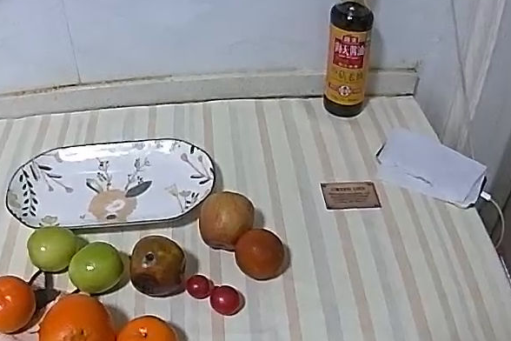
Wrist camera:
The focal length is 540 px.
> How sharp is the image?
It is a little soft and grainy, and the small print is hard to read.
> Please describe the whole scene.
A table with a striped covering stands against a pale wall, with a group of round fruits at the lower left and a floral-patterned dish just behind them. A dark bottle with a red and yellow label stands at the back. On the right are a small brown card and a white object with a cable beside it.
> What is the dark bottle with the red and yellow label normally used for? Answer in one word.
Seasoning
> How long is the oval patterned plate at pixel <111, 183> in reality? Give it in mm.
Approximately 286 mm.
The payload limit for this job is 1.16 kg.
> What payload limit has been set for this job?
1.16 kg
